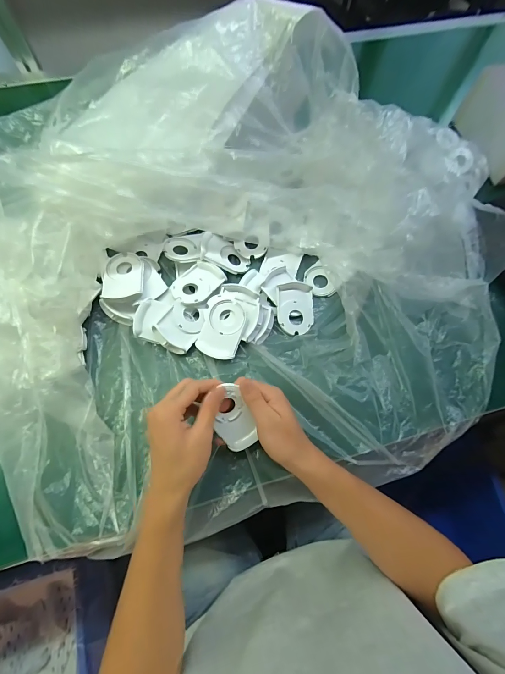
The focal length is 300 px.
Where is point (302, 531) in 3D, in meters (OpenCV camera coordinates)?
(0.089, 0.349, 0.531)

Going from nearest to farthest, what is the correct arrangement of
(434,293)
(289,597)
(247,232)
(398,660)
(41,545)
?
(398,660)
(41,545)
(289,597)
(434,293)
(247,232)

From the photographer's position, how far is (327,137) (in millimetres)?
449

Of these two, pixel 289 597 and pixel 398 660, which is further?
pixel 289 597

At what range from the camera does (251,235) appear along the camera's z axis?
0.481 meters

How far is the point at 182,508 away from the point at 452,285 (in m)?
0.452

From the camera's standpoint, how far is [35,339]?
349mm

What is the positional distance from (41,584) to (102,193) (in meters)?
1.257

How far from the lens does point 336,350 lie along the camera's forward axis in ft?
1.350

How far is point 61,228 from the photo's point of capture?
363 millimetres

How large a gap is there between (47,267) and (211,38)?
0.358 metres

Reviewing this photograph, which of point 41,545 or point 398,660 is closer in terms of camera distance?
point 398,660

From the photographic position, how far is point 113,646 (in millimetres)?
273

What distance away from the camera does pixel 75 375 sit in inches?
15.03

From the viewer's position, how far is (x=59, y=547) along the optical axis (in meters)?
0.336

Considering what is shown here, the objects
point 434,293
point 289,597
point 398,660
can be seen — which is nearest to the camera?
point 398,660

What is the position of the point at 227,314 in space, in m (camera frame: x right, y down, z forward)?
(-0.036, -0.033, 0.430)

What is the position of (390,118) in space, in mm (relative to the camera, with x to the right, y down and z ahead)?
(214, -340, 462)

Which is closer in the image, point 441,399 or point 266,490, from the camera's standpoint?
point 266,490

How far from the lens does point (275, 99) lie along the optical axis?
0.428 m

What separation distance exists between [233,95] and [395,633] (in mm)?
635

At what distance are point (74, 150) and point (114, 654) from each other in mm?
542

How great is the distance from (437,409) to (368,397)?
9.3 centimetres
